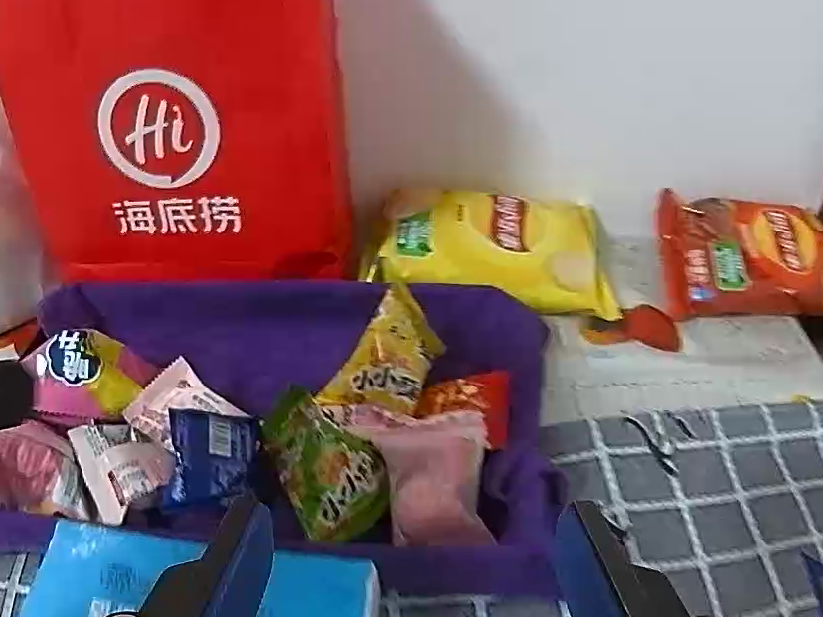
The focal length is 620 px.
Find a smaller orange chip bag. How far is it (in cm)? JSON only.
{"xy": [731, 255], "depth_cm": 44.8}
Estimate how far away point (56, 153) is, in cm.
34.7
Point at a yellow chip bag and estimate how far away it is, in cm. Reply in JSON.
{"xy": [532, 250], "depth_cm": 44.5}
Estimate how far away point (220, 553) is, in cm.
9.2
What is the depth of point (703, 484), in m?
0.332
